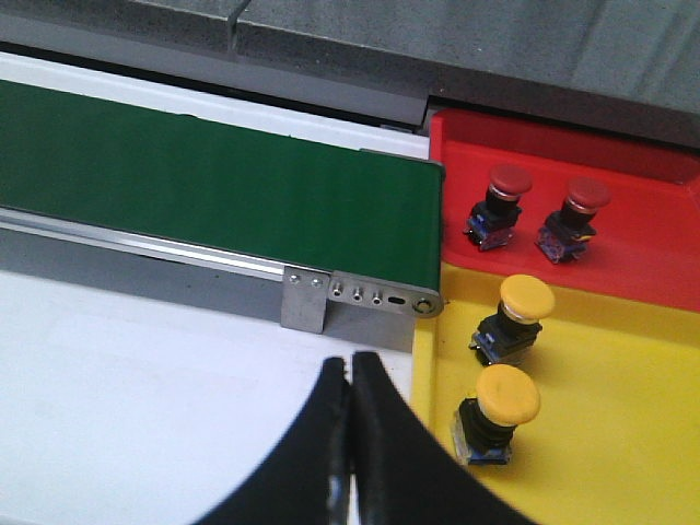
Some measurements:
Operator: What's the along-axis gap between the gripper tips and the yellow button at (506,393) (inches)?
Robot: 6.7 in
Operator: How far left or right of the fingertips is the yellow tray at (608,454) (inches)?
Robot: Right 7.0 in
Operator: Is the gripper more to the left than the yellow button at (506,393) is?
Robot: Yes
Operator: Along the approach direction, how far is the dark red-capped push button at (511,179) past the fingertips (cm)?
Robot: 35.7 cm
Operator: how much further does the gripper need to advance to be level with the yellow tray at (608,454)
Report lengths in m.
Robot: 0.206 m
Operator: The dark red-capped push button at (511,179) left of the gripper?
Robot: No
